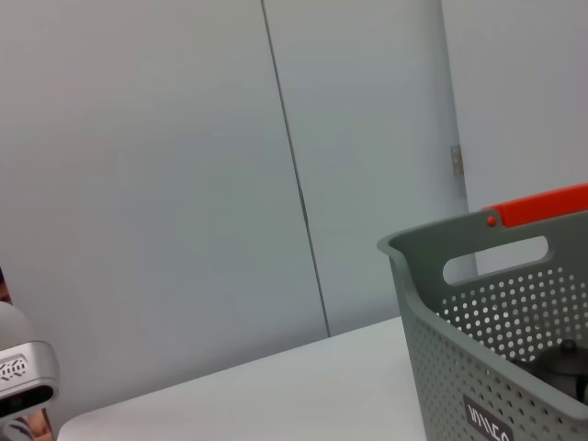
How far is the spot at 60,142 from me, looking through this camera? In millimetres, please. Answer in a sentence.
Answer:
The z-distance from the camera to the spot at 60,142 is 711mm.
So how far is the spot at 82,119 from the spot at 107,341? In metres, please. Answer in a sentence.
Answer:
The real-world distance between the spot at 82,119 and the spot at 107,341 is approximately 0.296m.
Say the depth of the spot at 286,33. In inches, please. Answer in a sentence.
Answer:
The spot at 286,33 is at a depth of 30.0in.
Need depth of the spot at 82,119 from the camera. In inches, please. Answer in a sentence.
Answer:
The spot at 82,119 lies at roughly 28.1in from the camera.
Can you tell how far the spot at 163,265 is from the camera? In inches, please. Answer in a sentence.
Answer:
The estimated depth of the spot at 163,265 from the camera is 30.2in.
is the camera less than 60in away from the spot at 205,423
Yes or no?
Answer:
yes
